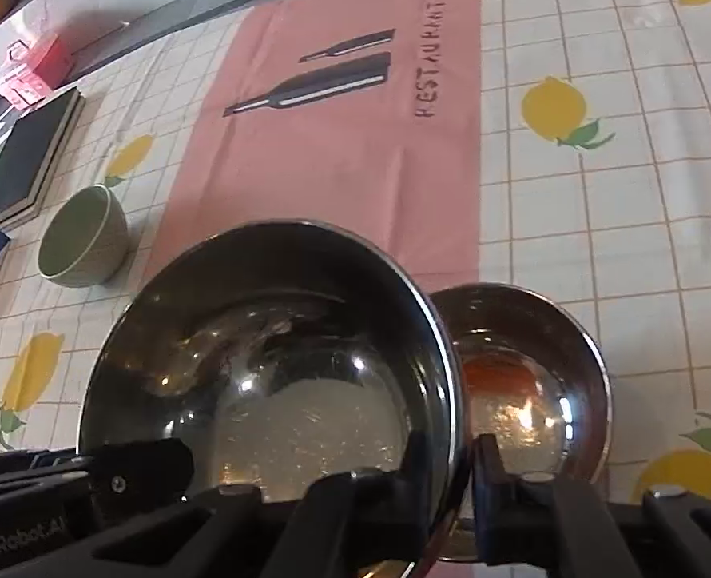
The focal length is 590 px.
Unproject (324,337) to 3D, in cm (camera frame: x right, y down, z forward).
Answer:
(-0.9, 1.4, 17.8)

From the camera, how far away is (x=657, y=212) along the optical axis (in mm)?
334

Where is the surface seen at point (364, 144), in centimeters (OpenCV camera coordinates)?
(0.5, -11.5, 46.8)

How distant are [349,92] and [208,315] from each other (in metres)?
0.376

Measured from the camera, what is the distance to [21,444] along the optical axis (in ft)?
1.579

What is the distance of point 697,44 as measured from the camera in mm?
384

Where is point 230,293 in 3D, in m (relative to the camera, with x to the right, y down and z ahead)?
(-0.038, 0.001, 0.179)

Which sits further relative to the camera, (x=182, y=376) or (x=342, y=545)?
(x=182, y=376)

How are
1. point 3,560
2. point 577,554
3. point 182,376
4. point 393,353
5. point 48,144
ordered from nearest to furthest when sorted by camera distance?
point 577,554
point 3,560
point 393,353
point 182,376
point 48,144

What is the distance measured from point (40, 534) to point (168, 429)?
7.3 centimetres

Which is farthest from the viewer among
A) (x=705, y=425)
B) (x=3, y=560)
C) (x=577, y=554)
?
(x=705, y=425)

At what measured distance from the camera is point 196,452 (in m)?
0.180

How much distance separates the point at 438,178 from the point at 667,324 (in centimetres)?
19.2

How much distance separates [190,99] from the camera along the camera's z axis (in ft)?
2.048

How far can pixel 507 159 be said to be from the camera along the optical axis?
402 millimetres

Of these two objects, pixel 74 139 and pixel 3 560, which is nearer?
pixel 3 560

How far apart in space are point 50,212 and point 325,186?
0.395 metres

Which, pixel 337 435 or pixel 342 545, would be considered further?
pixel 337 435

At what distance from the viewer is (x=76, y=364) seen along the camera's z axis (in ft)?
1.611

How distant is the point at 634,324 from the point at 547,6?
31.8 cm

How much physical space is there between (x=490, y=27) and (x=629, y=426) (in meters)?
0.364

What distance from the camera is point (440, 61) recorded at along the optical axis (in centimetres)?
48.4

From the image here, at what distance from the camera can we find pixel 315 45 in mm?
576
